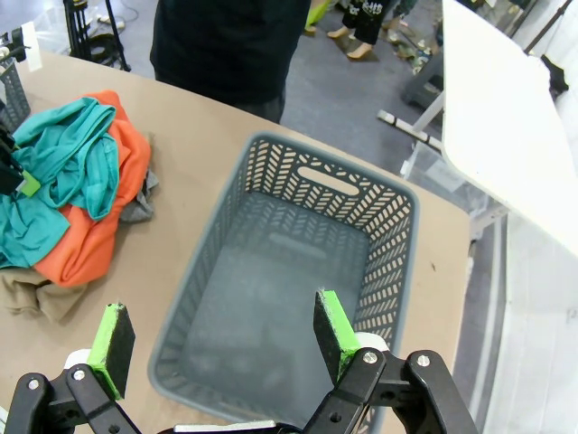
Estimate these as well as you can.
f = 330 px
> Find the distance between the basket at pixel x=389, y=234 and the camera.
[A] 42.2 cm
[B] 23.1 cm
[A] 42.2 cm
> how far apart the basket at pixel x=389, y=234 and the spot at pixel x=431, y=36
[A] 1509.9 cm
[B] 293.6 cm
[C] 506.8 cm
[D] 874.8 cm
[B] 293.6 cm
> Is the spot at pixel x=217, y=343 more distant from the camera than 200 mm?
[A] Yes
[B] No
[A] Yes
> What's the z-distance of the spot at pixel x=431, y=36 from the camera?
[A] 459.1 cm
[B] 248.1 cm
[B] 248.1 cm
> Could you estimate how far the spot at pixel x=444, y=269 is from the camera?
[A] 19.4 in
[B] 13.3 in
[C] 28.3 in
[A] 19.4 in
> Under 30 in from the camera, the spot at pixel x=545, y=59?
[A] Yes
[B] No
[B] No
